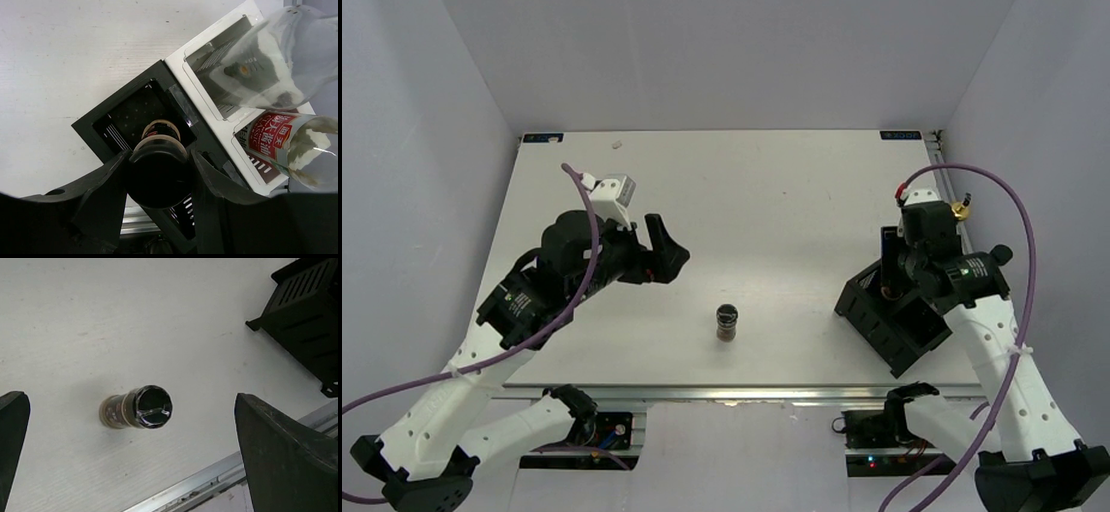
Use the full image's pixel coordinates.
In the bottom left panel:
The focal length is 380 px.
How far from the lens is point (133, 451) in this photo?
0.456m

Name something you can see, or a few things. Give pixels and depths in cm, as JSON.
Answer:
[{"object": "jar", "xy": [137, 408], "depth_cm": 35.0}]

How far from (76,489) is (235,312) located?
32.3 cm

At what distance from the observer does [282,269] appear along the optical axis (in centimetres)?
57.6

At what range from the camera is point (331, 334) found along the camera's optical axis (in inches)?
19.39

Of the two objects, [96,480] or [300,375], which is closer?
[96,480]

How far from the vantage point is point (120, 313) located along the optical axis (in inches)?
18.46

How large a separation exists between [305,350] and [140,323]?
24.0 cm

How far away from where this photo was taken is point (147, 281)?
1.616 feet

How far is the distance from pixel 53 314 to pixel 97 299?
5.8cm

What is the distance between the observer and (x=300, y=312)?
486 mm

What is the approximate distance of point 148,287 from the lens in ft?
1.615

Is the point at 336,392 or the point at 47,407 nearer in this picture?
the point at 47,407

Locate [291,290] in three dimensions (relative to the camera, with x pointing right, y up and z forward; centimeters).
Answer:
(16.8, 13.1, 52.7)

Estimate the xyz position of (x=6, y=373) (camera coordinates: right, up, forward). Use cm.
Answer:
(-17.5, 1.2, 39.8)

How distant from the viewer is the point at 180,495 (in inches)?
18.84

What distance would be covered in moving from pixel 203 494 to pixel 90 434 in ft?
0.544

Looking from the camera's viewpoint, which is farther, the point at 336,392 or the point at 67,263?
the point at 336,392
